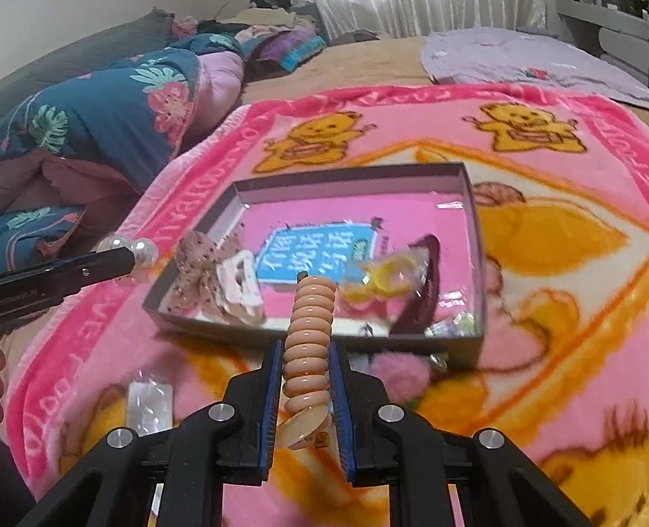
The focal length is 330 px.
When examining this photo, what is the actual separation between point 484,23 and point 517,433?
9.330 feet

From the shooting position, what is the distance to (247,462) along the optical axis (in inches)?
2.38

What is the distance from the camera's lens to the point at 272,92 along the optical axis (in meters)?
0.980

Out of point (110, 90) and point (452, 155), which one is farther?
point (110, 90)

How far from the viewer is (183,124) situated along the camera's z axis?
1.909 ft

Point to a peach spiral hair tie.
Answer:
(308, 328)

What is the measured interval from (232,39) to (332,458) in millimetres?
1330

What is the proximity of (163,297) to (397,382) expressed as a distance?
248 mm

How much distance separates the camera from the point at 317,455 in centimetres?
19.0

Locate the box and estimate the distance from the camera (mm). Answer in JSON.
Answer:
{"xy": [351, 171], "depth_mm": 385}

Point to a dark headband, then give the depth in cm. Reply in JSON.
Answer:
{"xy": [424, 294], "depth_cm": 23.4}

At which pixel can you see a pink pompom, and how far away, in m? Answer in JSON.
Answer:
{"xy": [397, 369], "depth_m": 0.199}

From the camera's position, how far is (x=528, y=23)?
5.569ft

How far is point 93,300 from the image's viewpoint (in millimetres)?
387

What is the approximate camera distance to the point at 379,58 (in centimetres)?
100.7

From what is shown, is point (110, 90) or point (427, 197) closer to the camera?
point (427, 197)

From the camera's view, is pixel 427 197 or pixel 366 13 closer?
pixel 427 197

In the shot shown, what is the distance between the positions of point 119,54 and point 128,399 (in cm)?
185.8

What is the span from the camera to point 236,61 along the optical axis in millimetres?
986

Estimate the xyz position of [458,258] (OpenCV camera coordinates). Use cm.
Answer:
(12.3, -0.5, 28.6)

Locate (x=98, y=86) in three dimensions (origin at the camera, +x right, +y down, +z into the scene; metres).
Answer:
(-0.416, -0.336, 0.449)
